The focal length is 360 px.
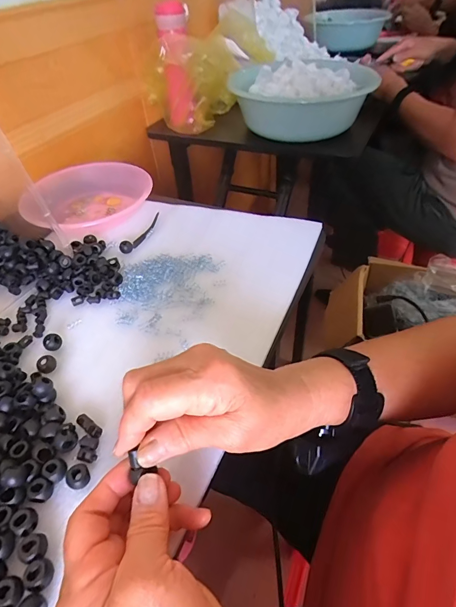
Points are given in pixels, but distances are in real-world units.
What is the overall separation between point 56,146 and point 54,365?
50.9 cm

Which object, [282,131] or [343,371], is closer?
[343,371]

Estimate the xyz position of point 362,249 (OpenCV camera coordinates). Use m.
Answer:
(0.569, -0.228, 1.535)

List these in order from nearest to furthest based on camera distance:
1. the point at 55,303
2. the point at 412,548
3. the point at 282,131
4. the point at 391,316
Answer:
the point at 412,548 → the point at 55,303 → the point at 391,316 → the point at 282,131

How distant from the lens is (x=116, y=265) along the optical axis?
464 millimetres

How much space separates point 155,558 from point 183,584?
0.019 meters

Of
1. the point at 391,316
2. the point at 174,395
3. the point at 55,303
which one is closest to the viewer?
the point at 174,395

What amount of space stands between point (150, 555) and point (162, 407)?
7.4cm

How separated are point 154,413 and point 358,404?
0.531 ft

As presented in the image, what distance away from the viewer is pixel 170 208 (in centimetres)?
55.5

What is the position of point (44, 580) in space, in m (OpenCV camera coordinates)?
(-0.117, 0.176, 0.230)

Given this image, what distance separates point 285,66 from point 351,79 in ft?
0.481

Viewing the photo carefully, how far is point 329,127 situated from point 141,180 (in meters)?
0.416

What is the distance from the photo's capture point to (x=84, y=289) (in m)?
0.429

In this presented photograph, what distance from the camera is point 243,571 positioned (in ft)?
2.363

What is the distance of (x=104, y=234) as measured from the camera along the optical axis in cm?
51.0

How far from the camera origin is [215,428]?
8.61 inches

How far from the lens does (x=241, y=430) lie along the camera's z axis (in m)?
0.215

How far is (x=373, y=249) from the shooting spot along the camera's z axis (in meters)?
1.507

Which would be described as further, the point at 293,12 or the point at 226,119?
the point at 293,12

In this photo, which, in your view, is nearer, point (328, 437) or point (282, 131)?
point (328, 437)

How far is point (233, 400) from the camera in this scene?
215mm

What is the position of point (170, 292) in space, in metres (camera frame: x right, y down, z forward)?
(-0.067, -0.013, 0.424)
